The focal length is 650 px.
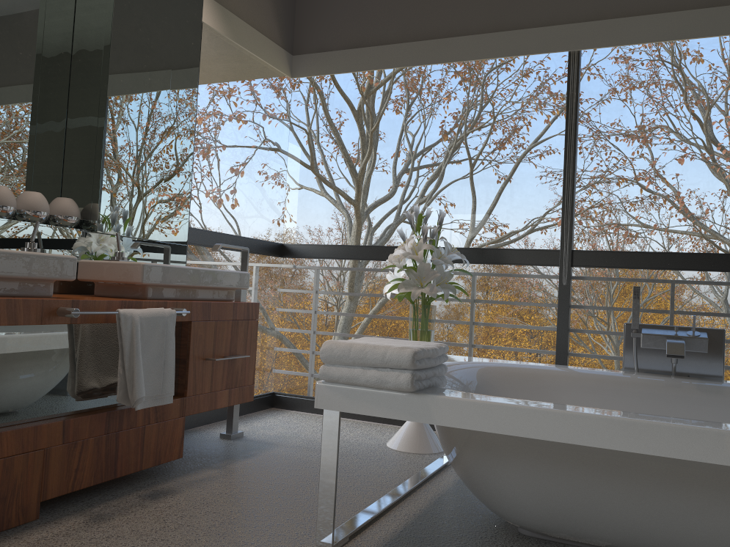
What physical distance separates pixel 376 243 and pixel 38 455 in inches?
645

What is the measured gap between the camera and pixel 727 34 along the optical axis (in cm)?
327

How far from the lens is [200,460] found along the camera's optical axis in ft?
9.54

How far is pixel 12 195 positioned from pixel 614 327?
33.2 meters

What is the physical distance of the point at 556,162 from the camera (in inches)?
217

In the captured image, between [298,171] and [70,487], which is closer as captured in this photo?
[70,487]

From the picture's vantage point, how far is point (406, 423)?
3387 millimetres

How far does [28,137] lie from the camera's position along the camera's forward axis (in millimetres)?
2761

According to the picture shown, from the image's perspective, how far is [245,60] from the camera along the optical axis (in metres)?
9.36

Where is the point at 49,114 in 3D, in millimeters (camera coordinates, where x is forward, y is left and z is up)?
(2852, 1390, 703)

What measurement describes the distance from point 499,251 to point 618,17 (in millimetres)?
1410

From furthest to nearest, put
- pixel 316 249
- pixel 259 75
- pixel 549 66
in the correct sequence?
1. pixel 259 75
2. pixel 549 66
3. pixel 316 249

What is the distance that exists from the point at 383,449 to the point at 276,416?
0.92 metres

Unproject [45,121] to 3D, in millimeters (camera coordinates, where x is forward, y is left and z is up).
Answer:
(2834, 1400, 666)

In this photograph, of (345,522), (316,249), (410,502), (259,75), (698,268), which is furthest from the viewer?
(259,75)

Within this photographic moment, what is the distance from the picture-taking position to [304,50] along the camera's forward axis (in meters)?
4.28

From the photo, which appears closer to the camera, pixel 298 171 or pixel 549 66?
pixel 549 66

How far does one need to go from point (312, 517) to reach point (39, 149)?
1.93 meters

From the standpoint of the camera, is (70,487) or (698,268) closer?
(70,487)

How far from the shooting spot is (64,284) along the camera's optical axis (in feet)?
8.87

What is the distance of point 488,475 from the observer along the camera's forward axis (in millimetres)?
2080

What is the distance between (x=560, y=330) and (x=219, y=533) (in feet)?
7.17

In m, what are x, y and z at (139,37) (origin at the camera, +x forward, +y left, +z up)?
(3.01, 1.05, 1.10)
